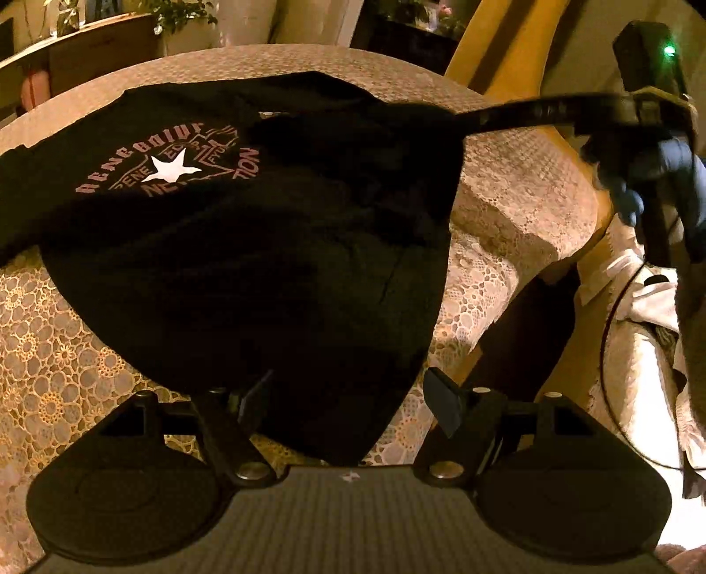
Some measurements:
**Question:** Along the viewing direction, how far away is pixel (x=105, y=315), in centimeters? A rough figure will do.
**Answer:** 14 cm.

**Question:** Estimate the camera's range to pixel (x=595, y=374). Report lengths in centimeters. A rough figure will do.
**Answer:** 43 cm.

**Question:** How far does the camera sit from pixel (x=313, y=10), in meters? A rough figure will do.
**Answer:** 1.21 m.

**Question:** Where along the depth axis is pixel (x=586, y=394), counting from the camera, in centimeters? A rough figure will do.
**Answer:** 41 cm.

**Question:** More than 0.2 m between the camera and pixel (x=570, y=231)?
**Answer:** Yes.

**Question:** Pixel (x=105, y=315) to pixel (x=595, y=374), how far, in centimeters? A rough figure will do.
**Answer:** 64 cm.

